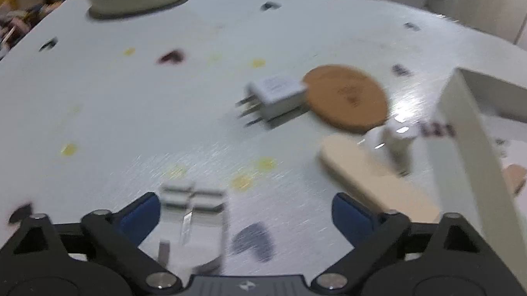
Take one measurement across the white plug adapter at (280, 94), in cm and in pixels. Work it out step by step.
Physical size ~ 5.9 cm
Endpoints: (246, 105), (306, 86)
Size in the image = sqrt((306 - 246)**2 + (105 - 86)**2) = 63 px
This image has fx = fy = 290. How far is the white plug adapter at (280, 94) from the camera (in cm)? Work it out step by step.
Depth = focal length * physical size / size in the image = 290 * 5.9 / 63 = 27.2 cm
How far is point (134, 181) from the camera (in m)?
0.22
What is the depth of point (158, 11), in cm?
41.4
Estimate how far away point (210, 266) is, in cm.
16.6
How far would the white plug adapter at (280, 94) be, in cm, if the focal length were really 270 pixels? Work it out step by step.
Depth = focal length * physical size / size in the image = 270 * 5.9 / 63 = 25.3 cm
